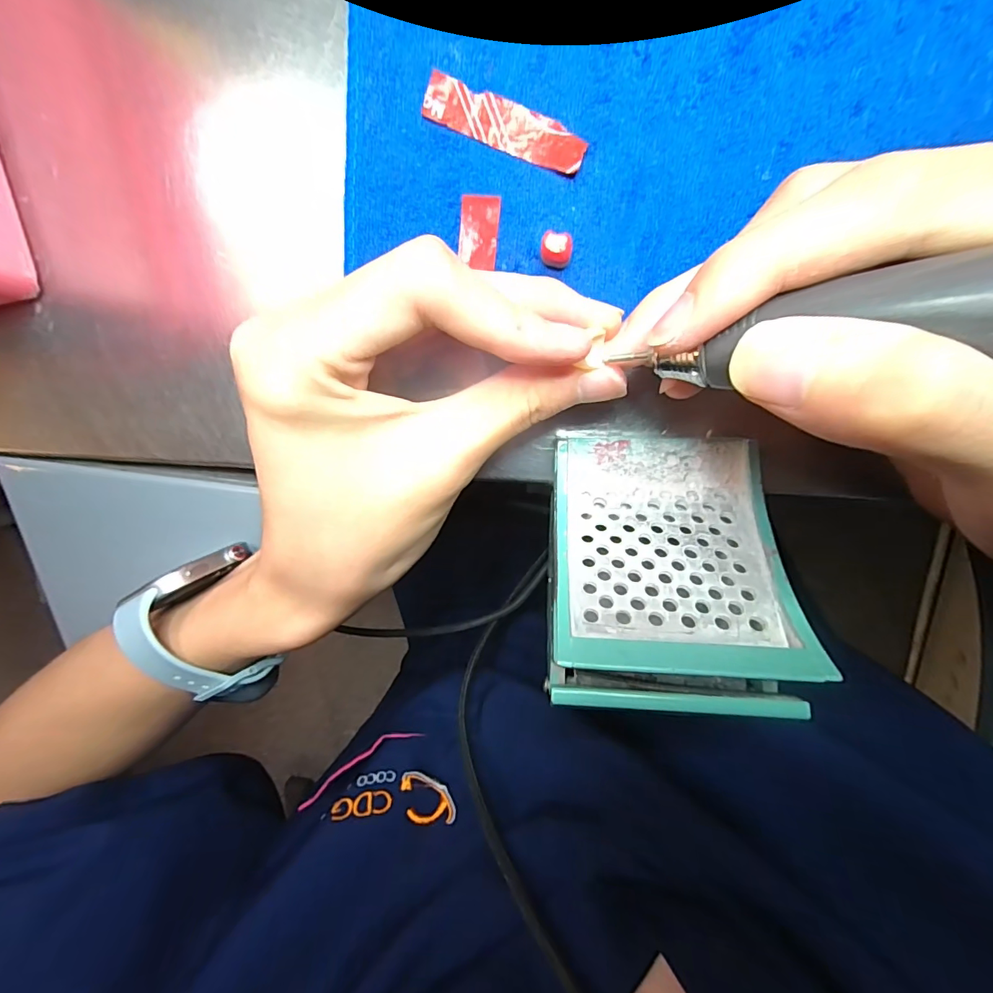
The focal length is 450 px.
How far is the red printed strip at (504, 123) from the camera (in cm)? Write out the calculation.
Edge pixels: (424, 92), (583, 160)
Real size ≈ 6.0 cm
Size in pixels = √((583 − 424)² + (160 − 92)²) = 173 px
Depth = focal length × real size ÷ size in pixels = 450 × 6.0 ÷ 173 = 15.6 cm
